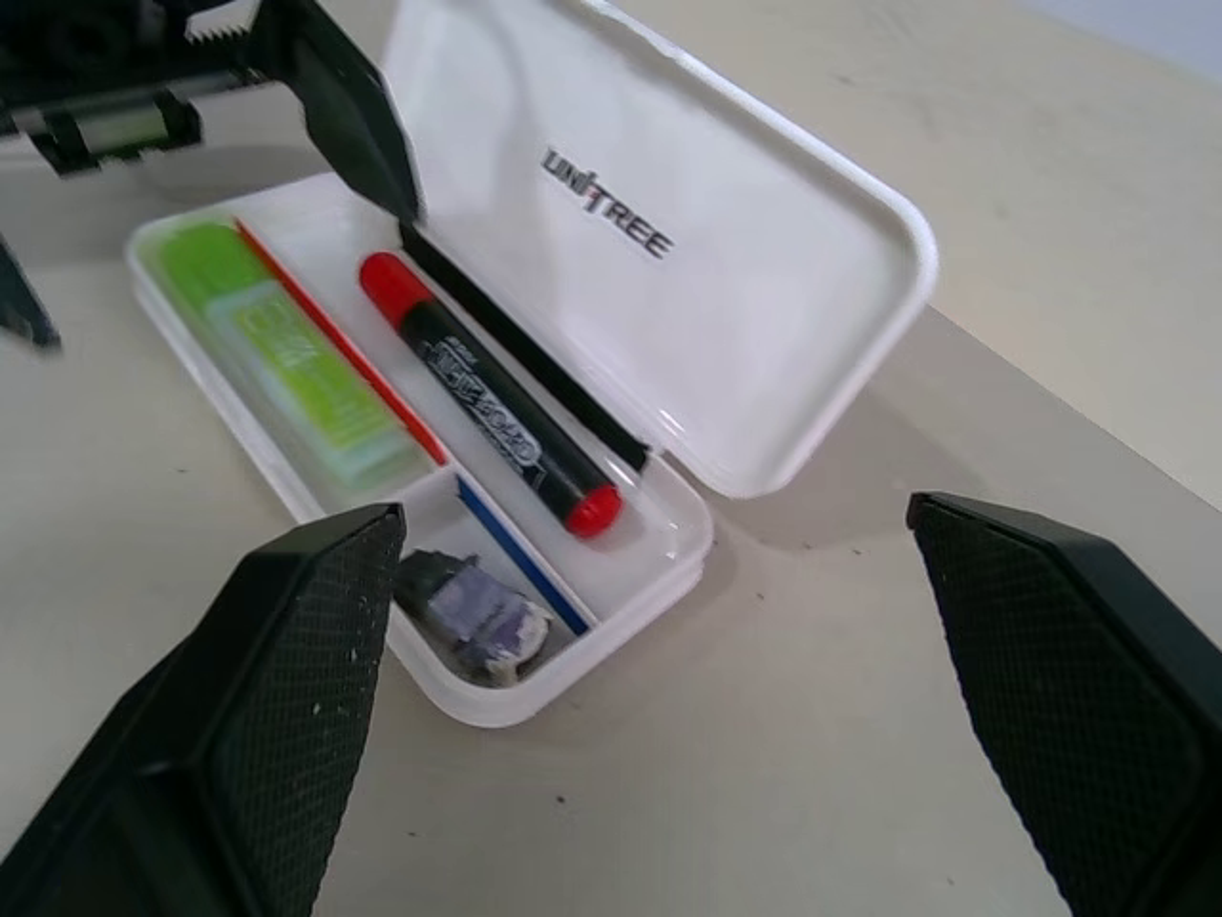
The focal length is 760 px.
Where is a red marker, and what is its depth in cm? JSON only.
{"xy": [545, 457], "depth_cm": 20.9}
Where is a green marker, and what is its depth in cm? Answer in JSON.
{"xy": [260, 339], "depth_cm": 22.0}
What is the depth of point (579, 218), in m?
0.23
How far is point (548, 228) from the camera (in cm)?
23.5
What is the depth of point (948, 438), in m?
0.25
